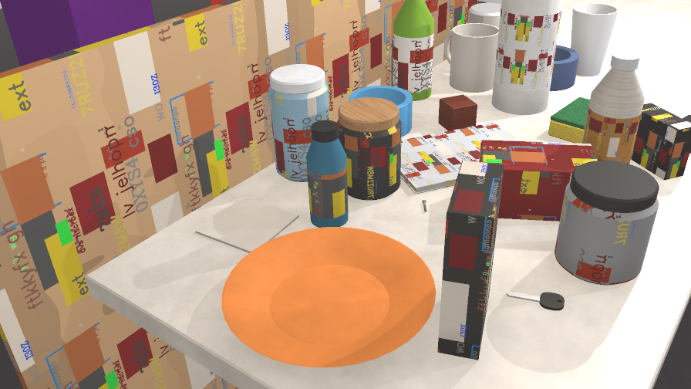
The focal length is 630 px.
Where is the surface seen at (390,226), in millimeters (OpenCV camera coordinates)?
(53, 37, 739)

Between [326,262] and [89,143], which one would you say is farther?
[89,143]

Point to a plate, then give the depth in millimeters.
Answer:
(328, 297), 629 millimeters

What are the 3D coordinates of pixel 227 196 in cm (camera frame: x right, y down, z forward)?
(-15.2, 0.2, 80.8)

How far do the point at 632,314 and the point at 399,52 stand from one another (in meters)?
0.569

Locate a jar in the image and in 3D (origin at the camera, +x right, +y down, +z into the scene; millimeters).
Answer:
[296, 115], at (-60, -97, 777)

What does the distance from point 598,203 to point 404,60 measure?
0.499 m

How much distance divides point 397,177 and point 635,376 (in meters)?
0.357

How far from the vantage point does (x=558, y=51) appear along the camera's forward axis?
1111mm

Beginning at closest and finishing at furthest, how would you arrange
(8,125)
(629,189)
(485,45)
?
1. (629,189)
2. (8,125)
3. (485,45)

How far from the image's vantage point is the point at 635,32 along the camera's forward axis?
1.318m

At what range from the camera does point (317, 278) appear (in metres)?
0.656

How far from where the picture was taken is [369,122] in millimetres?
731

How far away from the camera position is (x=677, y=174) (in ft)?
2.661

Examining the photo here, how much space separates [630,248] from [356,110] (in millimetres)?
337

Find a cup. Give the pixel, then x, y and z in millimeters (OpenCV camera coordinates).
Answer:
[591, 35], at (419, -271, 1073)

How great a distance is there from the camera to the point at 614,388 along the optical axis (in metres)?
0.527

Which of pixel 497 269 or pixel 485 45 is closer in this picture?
pixel 497 269

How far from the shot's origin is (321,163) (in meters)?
0.694

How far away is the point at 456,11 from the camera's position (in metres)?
1.810

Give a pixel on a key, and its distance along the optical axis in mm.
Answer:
(544, 299), 619 mm
